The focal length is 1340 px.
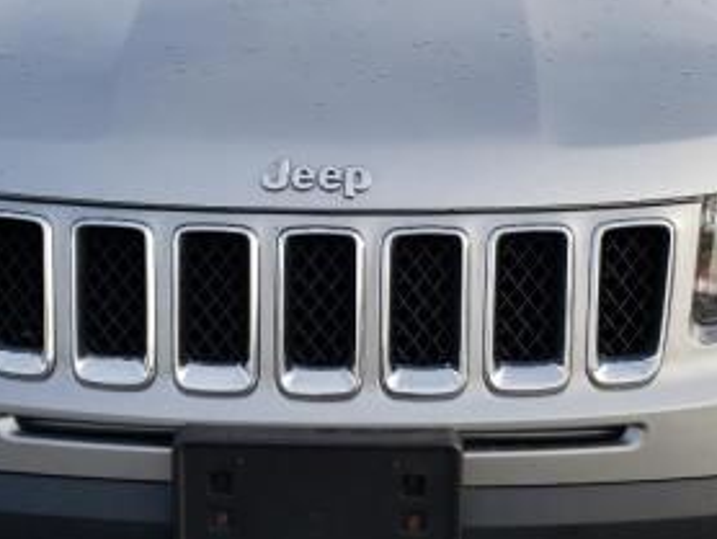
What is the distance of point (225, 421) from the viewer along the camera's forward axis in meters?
1.84

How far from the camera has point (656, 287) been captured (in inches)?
75.1

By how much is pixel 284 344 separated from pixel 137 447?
0.25 metres

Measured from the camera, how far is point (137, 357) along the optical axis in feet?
6.20

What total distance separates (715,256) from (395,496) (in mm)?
579

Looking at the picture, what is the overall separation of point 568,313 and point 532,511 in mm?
275

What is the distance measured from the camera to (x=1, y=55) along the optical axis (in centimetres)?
218

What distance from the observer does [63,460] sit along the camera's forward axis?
187 cm

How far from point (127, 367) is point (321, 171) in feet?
1.26

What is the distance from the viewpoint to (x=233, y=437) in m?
1.82

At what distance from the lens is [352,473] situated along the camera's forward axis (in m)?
1.82

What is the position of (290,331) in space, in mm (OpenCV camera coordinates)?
(-94, 85, 1866)

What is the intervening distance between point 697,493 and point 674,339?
216 mm

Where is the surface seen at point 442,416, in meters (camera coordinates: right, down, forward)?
(0.11, 0.20, 1.84)

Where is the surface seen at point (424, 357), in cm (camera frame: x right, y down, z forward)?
(9, 12, 188)

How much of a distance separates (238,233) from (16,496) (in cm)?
48

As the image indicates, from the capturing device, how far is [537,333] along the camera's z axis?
188 cm

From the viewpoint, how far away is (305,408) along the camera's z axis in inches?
72.7
